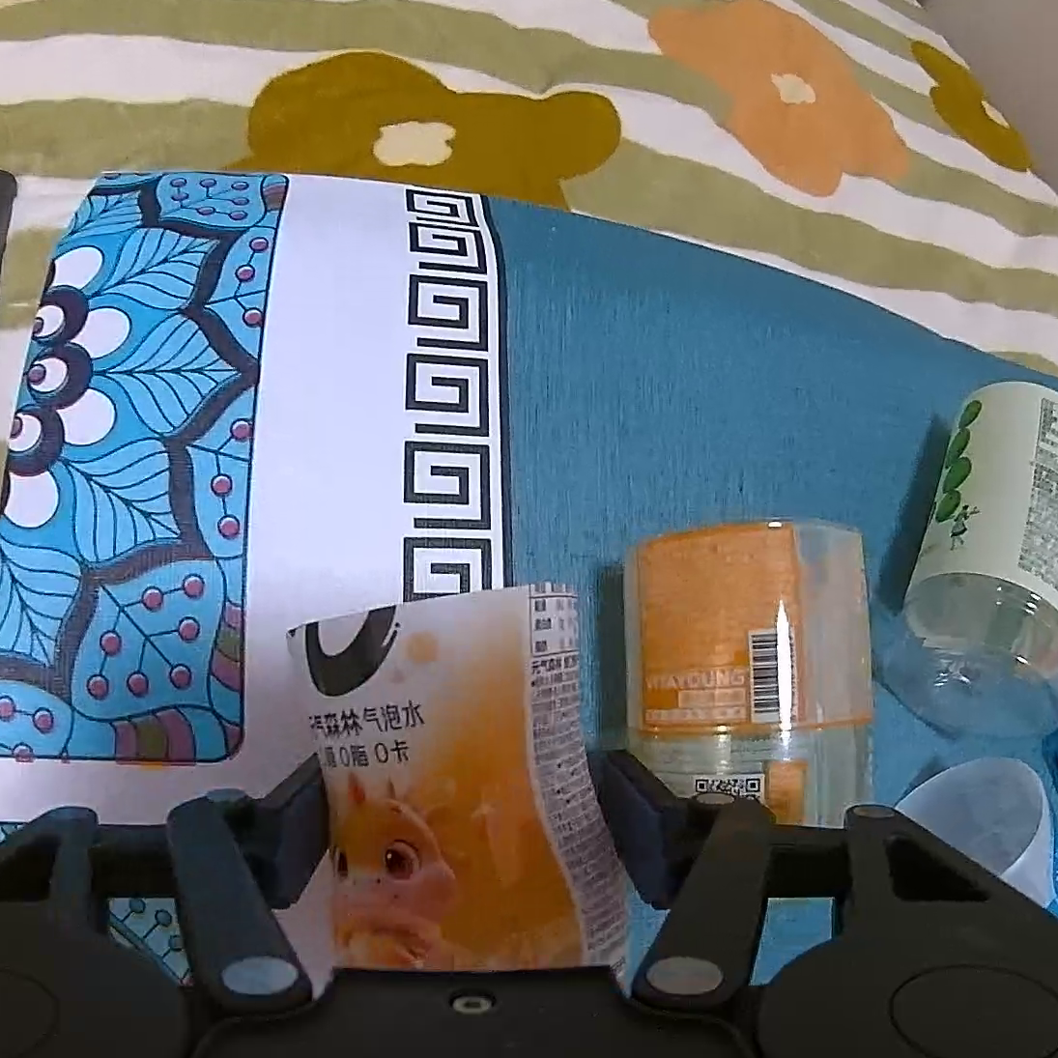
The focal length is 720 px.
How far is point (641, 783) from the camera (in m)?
0.12
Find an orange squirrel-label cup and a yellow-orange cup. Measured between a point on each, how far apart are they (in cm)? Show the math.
Orange squirrel-label cup: at (458, 786), depth ≈ 11.6 cm
Yellow-orange cup: at (748, 649), depth ≈ 13.3 cm
Offset in the image plane ≈ 6.0 cm
Depth offset = 13.3 - 11.6 = 1.7 cm
Distance = √(offset in the image plane² + depth offset²) = √(6.0² + 1.7²) = 6.2 cm
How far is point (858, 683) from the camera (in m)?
0.14
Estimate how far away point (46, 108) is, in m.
0.35
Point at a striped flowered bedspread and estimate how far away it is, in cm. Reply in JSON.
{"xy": [389, 61], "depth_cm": 40.6}
